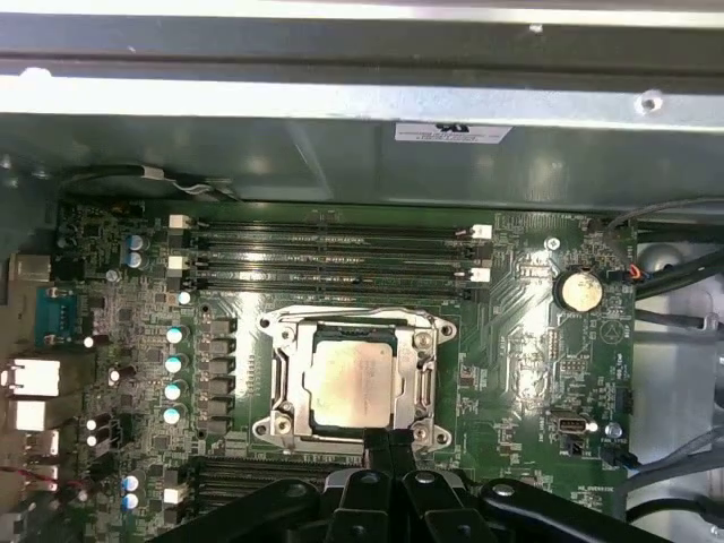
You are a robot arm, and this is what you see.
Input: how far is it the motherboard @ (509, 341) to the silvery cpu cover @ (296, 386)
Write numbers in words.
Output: one hundred ten millimetres
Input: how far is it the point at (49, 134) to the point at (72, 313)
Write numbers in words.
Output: one hundred twenty-three millimetres
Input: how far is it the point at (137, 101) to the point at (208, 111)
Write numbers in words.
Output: fourteen millimetres
